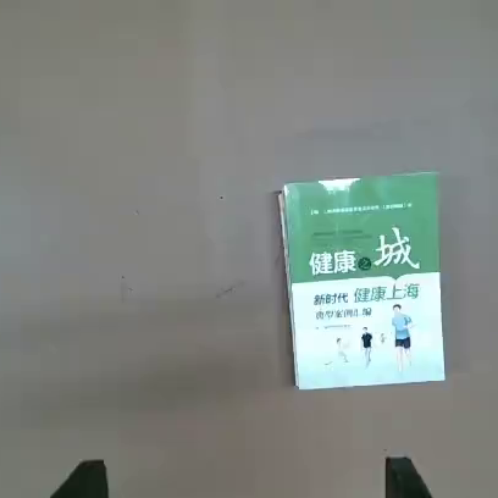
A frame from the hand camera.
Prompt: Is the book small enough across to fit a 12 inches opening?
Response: yep

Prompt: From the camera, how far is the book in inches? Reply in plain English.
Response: The depth is 21.2 inches.

